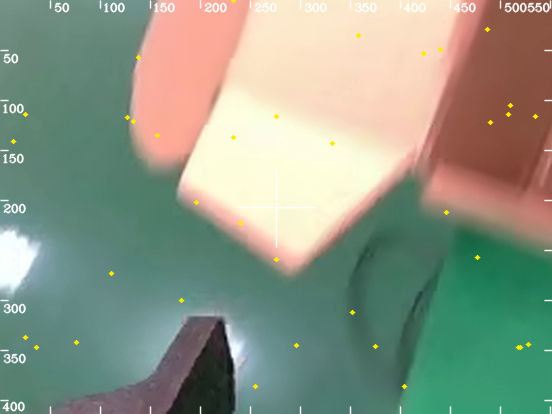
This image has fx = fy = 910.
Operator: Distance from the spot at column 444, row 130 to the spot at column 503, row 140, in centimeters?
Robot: Best guess: 2.5 cm.
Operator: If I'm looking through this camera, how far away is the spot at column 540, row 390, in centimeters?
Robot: Somewhere near 27.8 cm.
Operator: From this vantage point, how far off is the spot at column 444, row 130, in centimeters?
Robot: It's 24.4 cm away.
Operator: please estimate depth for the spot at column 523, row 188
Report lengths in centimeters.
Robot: The camera is 26.9 cm from the spot at column 523, row 188.
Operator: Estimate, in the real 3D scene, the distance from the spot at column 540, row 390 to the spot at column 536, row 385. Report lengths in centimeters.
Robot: Estimated: 0.2 cm.
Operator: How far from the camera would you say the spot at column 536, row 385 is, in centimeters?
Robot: Maybe 28.0 cm.
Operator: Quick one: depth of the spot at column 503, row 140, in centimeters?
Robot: It's roughly 25.9 cm from the lens.
